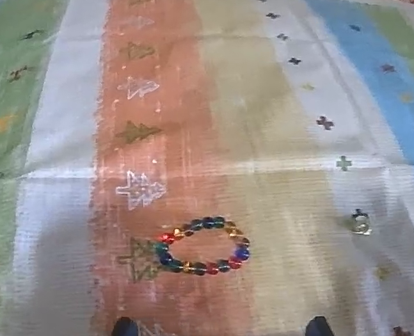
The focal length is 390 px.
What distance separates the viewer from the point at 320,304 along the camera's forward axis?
0.280 meters

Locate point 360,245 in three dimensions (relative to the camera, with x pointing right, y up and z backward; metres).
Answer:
(0.133, -0.064, -0.316)

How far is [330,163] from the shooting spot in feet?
1.214

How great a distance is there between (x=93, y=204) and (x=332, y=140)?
0.241 m

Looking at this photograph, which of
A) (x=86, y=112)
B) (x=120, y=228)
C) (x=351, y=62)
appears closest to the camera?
(x=120, y=228)

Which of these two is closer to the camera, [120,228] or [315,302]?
[315,302]

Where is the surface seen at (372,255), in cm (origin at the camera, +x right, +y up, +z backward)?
(14.2, -7.2, -31.0)

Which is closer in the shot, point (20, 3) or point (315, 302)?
point (315, 302)

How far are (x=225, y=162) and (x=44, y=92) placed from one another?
0.695 ft

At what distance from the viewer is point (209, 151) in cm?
36.6

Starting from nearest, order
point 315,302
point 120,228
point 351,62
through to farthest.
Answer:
1. point 315,302
2. point 120,228
3. point 351,62

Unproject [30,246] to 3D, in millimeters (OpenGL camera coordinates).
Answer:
(-140, -57, -284)

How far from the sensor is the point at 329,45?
0.519 m

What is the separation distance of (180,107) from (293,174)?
0.439 feet

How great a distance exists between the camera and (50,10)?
0.510m

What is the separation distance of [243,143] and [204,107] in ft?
0.200

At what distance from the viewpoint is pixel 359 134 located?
0.402 m

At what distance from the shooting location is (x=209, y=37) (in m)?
0.490

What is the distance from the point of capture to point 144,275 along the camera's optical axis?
0.281 m

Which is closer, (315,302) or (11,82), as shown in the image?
(315,302)

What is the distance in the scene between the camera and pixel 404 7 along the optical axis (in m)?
0.684

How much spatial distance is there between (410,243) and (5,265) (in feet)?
1.144

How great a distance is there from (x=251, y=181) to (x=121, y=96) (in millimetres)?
166
